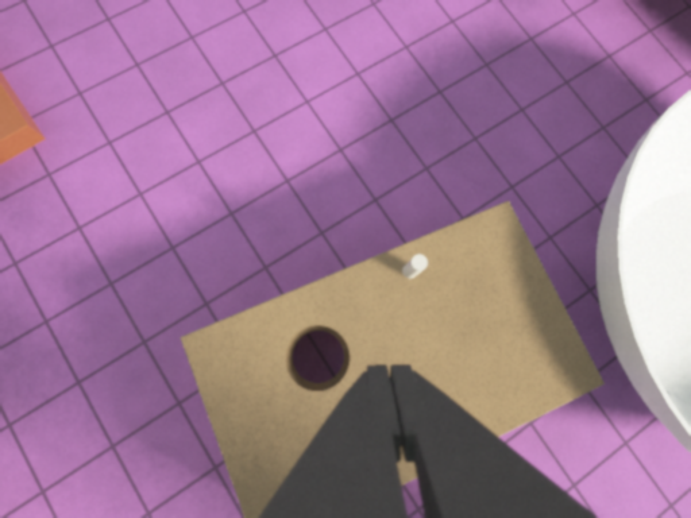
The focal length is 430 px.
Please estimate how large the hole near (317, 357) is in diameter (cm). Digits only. 3
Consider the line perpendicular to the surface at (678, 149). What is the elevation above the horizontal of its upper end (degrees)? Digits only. 37
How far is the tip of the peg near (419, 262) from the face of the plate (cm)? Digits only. 2
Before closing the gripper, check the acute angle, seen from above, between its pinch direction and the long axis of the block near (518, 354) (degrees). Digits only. 22
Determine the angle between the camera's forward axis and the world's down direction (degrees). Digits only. 12
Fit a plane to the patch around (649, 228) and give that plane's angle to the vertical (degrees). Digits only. 90
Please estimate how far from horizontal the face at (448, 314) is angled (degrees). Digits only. 0
